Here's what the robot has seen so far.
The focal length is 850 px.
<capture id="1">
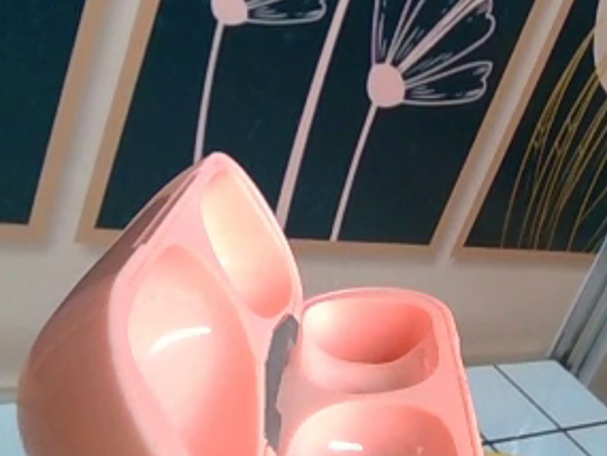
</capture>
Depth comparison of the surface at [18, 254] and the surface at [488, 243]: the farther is the surface at [488, 243].
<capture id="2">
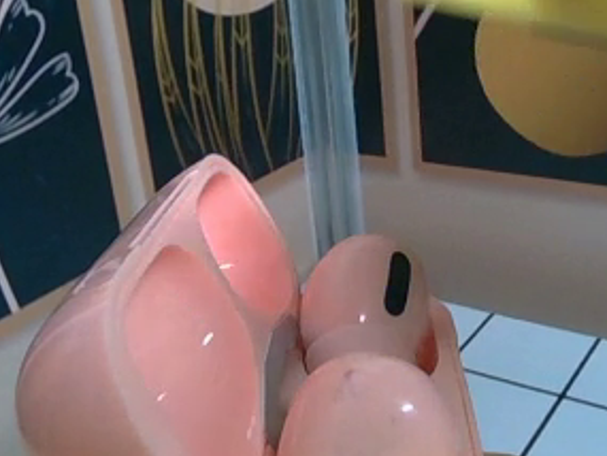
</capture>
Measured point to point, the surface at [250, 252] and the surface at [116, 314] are 0.03 metres apart.
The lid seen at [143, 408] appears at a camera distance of 0.06 metres.
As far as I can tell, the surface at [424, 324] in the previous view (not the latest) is 0.10 metres from the camera.
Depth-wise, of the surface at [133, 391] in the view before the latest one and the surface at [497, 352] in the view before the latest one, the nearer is the surface at [133, 391] in the view before the latest one.
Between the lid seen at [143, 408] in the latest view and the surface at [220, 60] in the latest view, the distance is 0.73 metres.
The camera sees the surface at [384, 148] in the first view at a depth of 0.66 metres.
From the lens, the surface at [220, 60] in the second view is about 0.76 metres away.
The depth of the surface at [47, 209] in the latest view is 0.64 metres.
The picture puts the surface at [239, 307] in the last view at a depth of 0.08 metres.
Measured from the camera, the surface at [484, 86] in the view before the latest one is 0.68 metres away.
